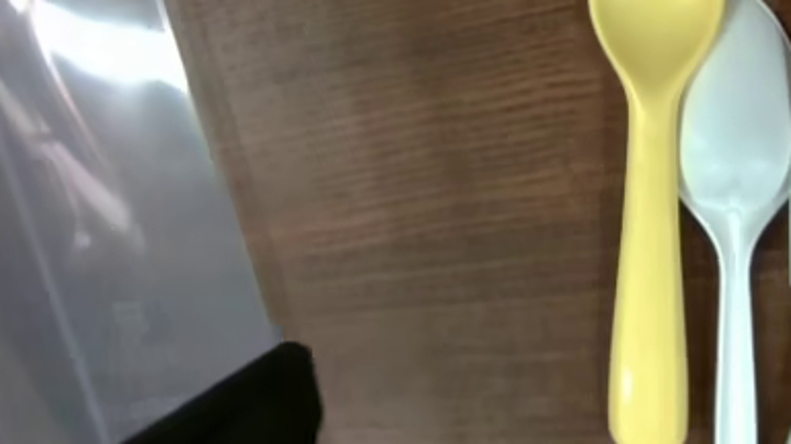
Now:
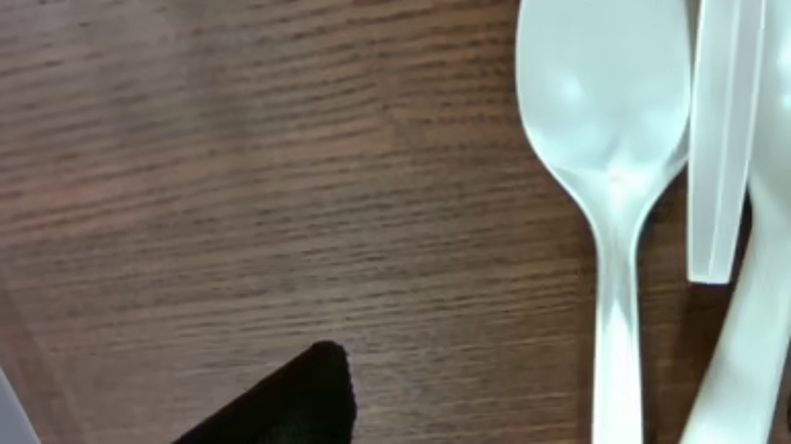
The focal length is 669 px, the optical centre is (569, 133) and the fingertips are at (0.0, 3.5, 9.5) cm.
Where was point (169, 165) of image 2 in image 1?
[409, 201]
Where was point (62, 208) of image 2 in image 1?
[331, 232]
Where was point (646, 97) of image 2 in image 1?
[757, 150]
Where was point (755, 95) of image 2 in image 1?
out of view
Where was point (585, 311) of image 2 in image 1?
[710, 321]
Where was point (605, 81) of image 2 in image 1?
[726, 137]
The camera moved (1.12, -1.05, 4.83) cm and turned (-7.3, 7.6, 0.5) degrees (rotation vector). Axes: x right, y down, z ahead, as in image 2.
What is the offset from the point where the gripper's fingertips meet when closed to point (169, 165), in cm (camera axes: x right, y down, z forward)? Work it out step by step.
Same point in image 1: (409, 201)
Lens distortion: small
Without the rotation = (409, 201) rotated by (7.3, -7.6, -0.5) degrees = (313, 118)
Shift in x = 313 - 169 = 144 px
Pixels from centre = 313 - 569 = -256 px
Depth = (focal length * move right - pixels from centre * move ahead) / shift = (669 * 1.12 - (-256) * 4.83) / 144 = (749.28 - (-1236.48)) / 144 = 1985.76 / 144 = 13.8 cm
Right of the camera = (x - centre x) * depth / focal length = (169 - 569) * 13.8 / 669 = -8.3 cm
Down from the camera = (y - centre y) * depth / focal length = (165 - 133) * 13.8 / 669 = 0.7 cm
From the fingertips = (right, down, depth) - fingertips = (-8.3, 0.7, 13.8) - (0.0, 3.5, 9.5) = (-8.3, -2.8, 4.3) cm
If I closed now, would that point be between the fingertips? no
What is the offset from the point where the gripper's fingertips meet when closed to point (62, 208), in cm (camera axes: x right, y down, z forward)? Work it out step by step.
Same point in image 1: (331, 232)
Lens distortion: small
Without the rotation = (331, 232) rotated by (7.3, -7.6, -0.5) degrees = (229, 152)
Shift in x = 229 - 62 = 167 px
Pixels from centre = 229 - 569 = -340 px
Depth = (focal length * move right - pixels from centre * move ahead) / shift = (669 * 1.12 - (-340) * 4.83) / 167 = (749.28 - (-1642.2)) / 167 = 2391.48 / 167 = 14.3 cm
Right of the camera ~ -11.0 cm
Down from the camera ~ 1.6 cm
From the fingertips = (right, down, depth) - fingertips = (-11.0, 1.6, 14.3) - (0.0, 3.5, 9.5) = (-11.0, -1.9, 4.8) cm
If I closed now, would that point be between the fingertips? no
